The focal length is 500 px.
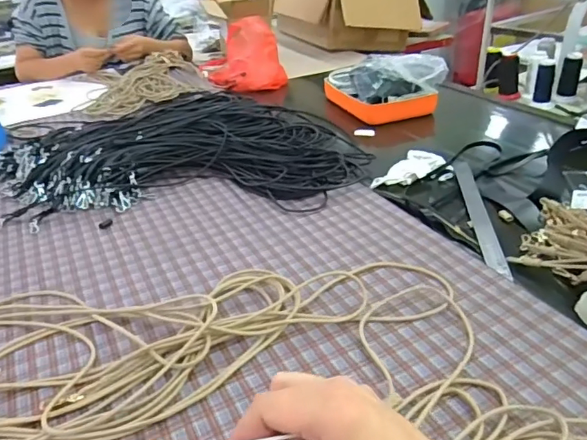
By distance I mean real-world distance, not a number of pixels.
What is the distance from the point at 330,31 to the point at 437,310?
139.1cm

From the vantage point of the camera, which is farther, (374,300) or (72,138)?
(72,138)

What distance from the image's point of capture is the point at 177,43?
172.4cm

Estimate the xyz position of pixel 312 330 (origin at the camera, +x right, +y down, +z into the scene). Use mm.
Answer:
(21, 118, 540)

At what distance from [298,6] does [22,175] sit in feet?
4.06

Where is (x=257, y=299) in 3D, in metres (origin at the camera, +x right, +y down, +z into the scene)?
(-0.043, 0.093, 0.587)

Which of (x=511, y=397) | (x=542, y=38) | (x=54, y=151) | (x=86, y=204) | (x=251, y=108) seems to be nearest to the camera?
(x=511, y=397)

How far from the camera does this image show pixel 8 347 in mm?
556

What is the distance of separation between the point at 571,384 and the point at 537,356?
0.04 m

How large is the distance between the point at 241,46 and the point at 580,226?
106.3 centimetres

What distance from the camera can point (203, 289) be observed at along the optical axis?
0.62 m

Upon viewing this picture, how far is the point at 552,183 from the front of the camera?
32.73 inches

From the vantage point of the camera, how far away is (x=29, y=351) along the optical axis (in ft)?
1.80

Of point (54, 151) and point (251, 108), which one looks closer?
point (54, 151)

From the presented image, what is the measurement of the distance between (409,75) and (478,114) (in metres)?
0.31

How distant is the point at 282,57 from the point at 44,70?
34.50 inches

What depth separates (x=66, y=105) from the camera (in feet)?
4.39

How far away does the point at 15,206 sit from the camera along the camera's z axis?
0.85 meters

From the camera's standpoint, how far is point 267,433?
289mm

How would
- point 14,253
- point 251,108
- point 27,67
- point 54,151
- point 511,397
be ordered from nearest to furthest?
point 511,397, point 14,253, point 54,151, point 251,108, point 27,67

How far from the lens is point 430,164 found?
90.3 cm

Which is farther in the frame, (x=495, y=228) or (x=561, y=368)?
(x=495, y=228)

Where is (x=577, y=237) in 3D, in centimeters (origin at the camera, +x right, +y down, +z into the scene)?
(37.6, 2.3, 67.3)
